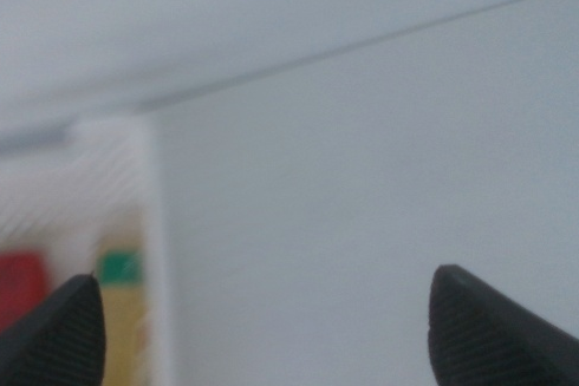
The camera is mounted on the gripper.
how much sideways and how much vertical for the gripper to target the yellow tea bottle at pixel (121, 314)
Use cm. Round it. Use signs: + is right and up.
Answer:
[-11, -19]
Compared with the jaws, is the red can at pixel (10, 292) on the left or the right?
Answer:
left
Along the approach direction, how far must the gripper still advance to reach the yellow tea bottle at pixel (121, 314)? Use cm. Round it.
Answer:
27
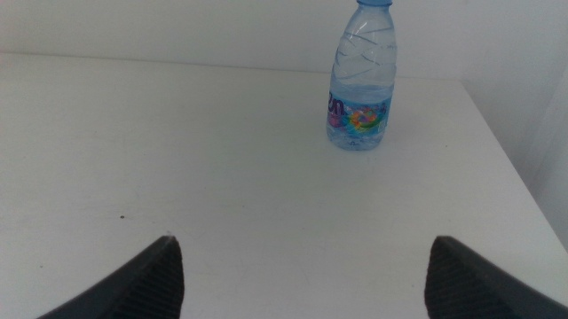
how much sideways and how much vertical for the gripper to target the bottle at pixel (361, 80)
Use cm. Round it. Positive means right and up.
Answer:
[7, 1]
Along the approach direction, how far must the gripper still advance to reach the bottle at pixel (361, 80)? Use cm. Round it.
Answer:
30
